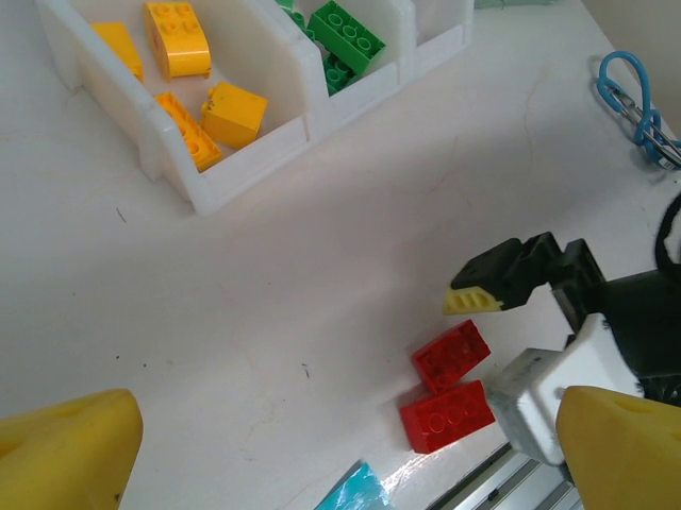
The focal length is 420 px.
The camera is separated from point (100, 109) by 30.1 cm.
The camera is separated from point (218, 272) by 29.3 cm.
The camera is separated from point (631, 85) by 61.8 cm.
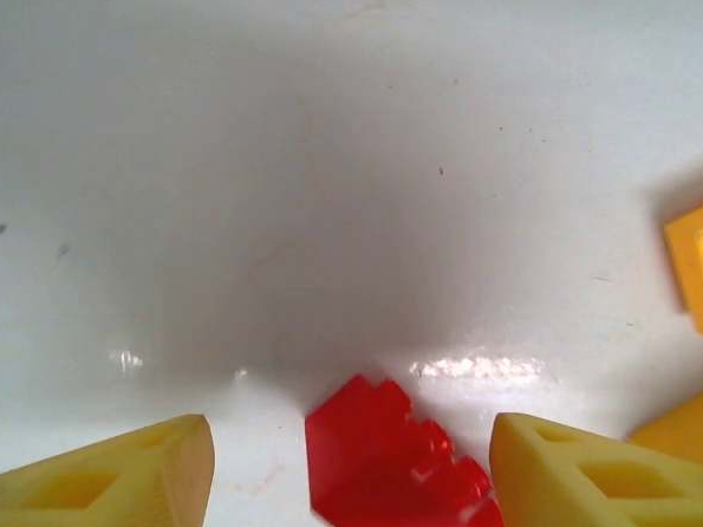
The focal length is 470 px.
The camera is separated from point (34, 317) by 10.2 cm.
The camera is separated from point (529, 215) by 11.3 cm.
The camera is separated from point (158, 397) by 11.1 cm.
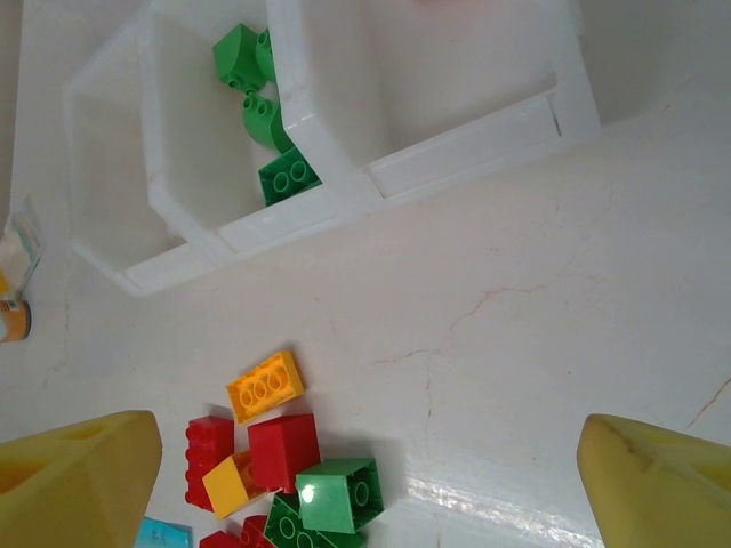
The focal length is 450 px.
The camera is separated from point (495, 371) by 23.6 cm.
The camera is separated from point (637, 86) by 20.5 cm.
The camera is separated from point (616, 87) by 21.0 cm.
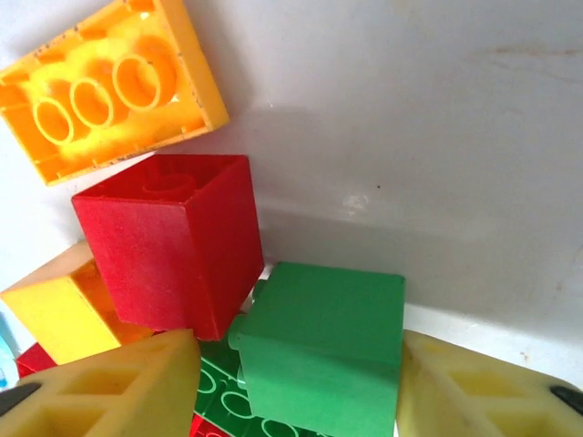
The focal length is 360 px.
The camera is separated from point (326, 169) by 9.3 cm.
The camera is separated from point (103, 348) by 10.9 cm.
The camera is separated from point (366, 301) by 9.4 cm.
